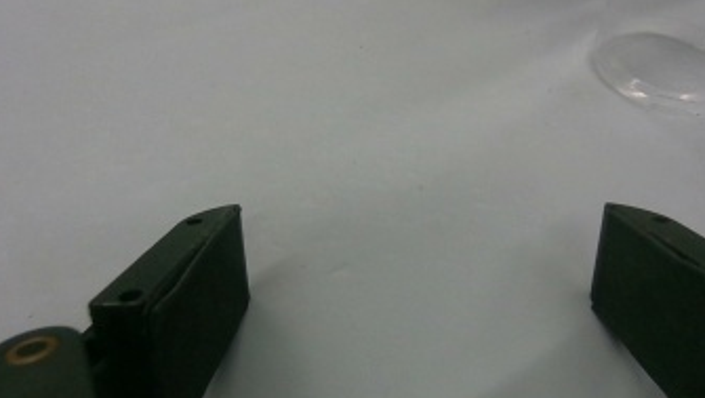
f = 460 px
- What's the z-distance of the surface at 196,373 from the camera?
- approximately 6.9 centimeters
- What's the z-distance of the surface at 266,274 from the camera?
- approximately 10.8 centimeters
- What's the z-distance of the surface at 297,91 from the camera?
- approximately 14.9 centimeters
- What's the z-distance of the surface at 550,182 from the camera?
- approximately 12.1 centimeters
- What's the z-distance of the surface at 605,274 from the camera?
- approximately 8.5 centimeters
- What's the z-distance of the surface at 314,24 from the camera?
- approximately 17.3 centimeters
